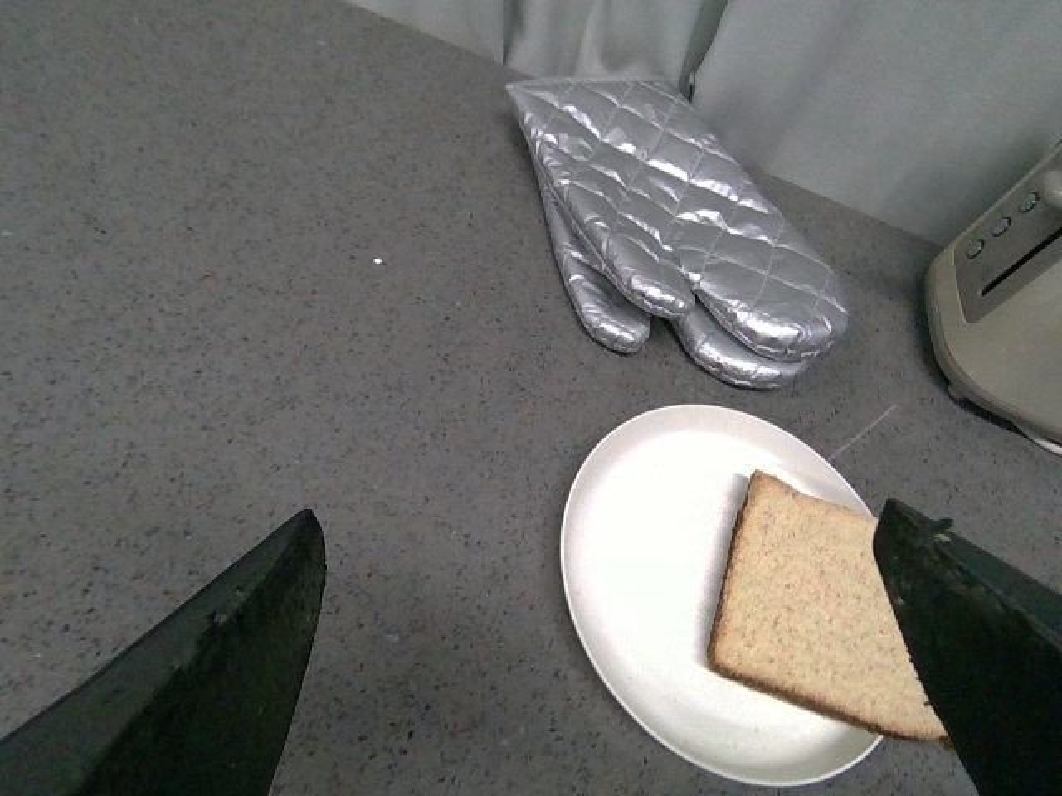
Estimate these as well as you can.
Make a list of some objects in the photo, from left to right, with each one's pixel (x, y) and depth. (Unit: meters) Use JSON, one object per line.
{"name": "silver oven mitt", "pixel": [601, 309], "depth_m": 0.398}
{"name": "silver oven mitt", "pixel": [644, 204], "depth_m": 0.442}
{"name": "white plate", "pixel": [649, 514], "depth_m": 0.346}
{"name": "brown bread slice", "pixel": [805, 617], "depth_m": 0.319}
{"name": "beige toaster", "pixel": [994, 294], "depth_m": 0.424}

